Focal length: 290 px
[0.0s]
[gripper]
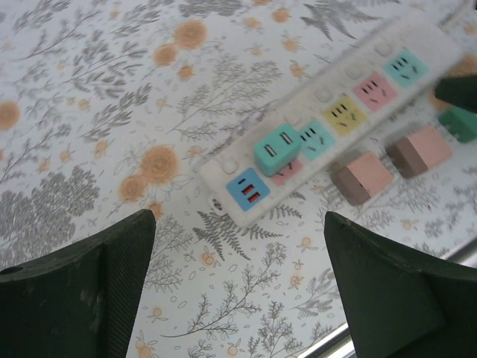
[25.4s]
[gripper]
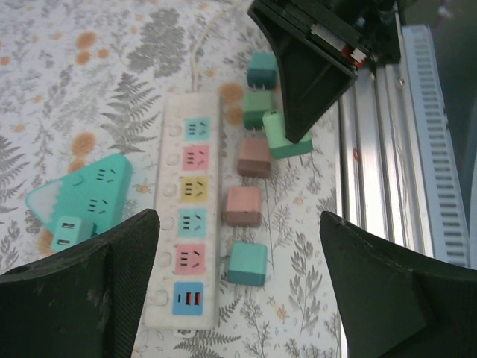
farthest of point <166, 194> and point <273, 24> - point <166, 194>
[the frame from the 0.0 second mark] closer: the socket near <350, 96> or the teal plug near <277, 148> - the teal plug
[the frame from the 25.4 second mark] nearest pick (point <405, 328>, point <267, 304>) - point <405, 328>
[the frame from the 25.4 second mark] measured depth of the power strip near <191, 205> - 0.354 meters
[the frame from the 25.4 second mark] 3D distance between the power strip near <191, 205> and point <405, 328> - 0.298 meters
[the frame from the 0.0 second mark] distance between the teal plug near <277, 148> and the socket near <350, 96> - 0.115 meters
